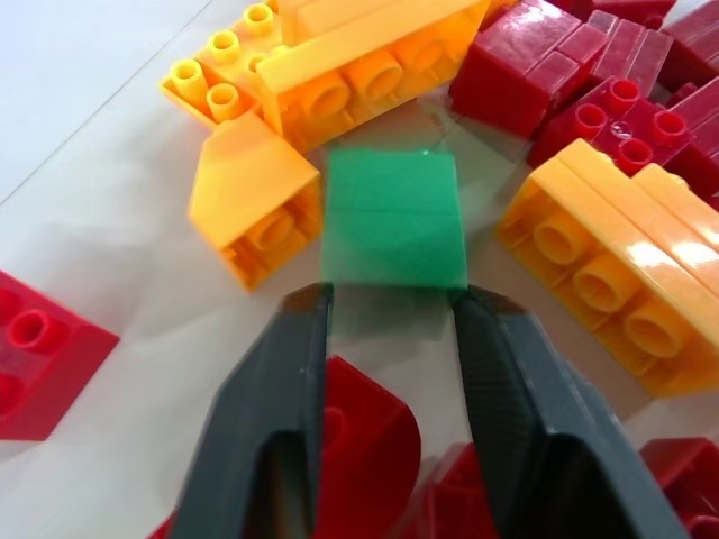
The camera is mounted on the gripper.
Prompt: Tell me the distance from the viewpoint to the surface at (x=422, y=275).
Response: Approximately 9.2 centimeters.

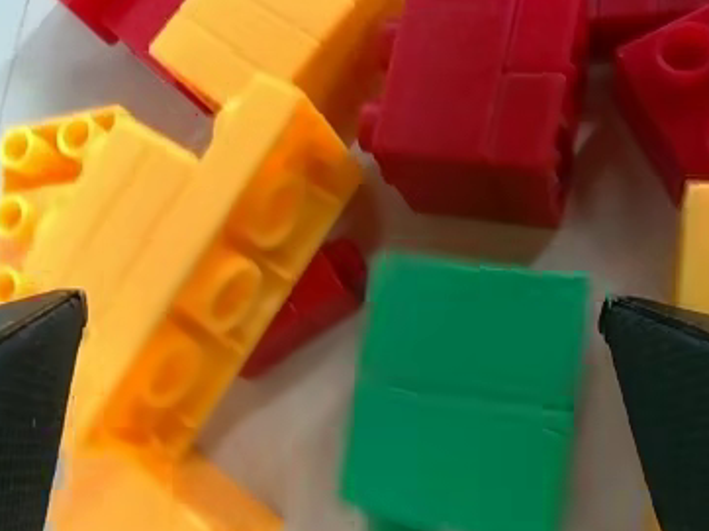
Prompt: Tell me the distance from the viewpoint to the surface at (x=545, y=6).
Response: Approximately 11.8 centimeters.

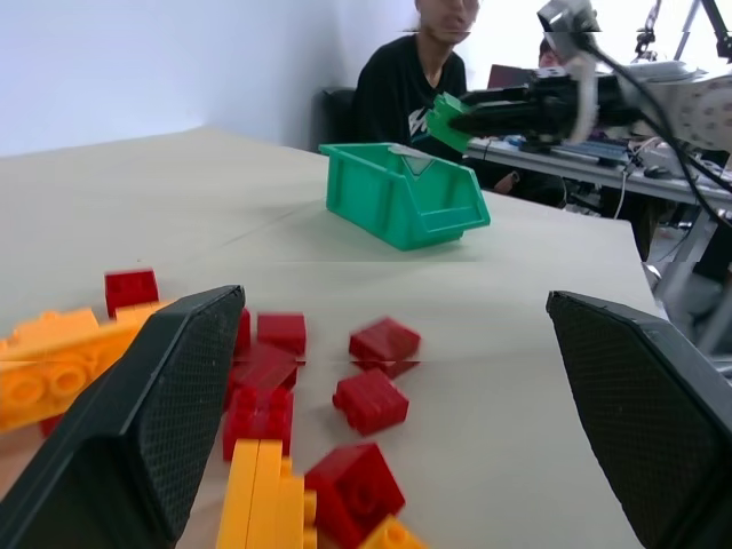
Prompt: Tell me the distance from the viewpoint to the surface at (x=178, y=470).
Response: Approximately 6.8 centimeters.

